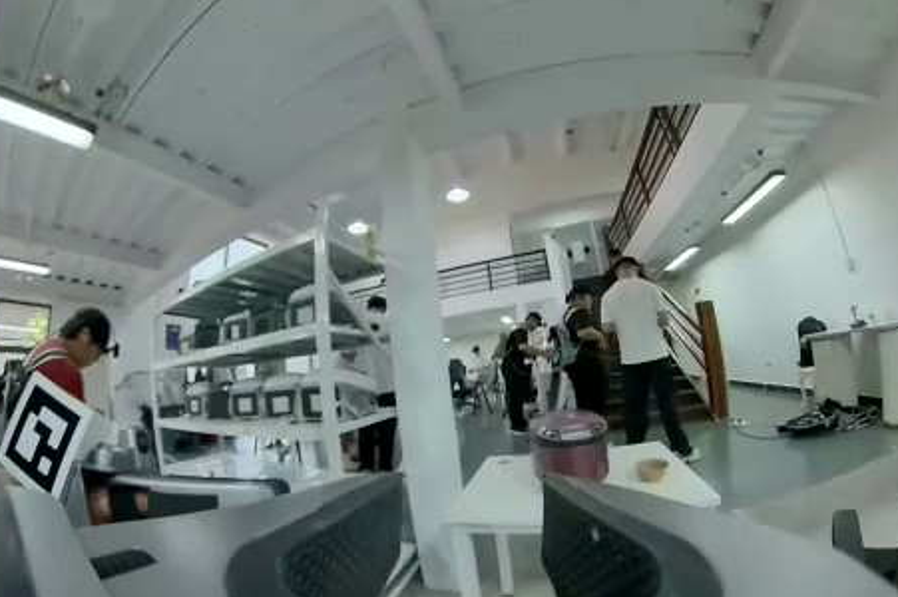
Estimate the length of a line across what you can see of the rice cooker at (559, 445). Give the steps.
True size ≈ 22.9 cm
Endpoints: (532, 445), (608, 445)
Size in the image = 608 − 532 = 76 px
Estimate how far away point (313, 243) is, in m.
1.229
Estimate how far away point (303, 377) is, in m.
1.336
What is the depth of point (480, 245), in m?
7.891
